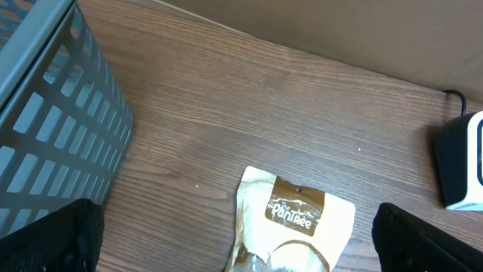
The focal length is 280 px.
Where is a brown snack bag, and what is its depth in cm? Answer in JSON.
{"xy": [295, 220], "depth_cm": 35.6}
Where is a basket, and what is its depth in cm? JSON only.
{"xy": [43, 114], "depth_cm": 18.5}
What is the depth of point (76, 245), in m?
0.084
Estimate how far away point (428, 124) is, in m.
0.430
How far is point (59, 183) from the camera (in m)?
0.232
